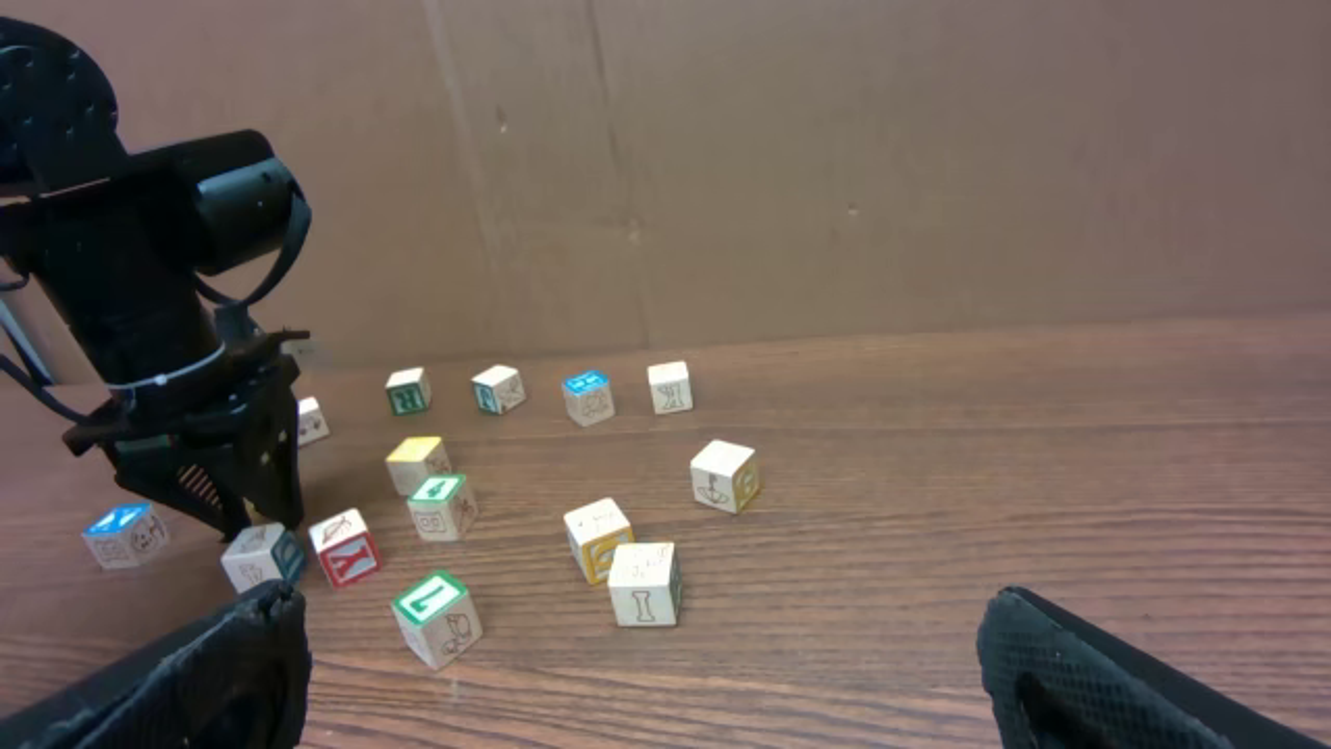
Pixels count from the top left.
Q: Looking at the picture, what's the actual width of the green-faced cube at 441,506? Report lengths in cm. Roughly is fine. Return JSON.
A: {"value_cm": 4}
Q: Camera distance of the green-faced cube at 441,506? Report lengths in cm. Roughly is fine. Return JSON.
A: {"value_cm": 42}
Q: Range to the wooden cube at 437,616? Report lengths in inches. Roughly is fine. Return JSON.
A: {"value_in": 13}
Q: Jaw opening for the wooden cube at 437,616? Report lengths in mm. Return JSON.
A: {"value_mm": 37}
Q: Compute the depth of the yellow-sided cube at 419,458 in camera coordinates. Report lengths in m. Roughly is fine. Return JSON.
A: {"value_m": 0.47}
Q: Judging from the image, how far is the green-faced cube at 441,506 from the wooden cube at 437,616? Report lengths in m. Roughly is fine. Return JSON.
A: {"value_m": 0.10}
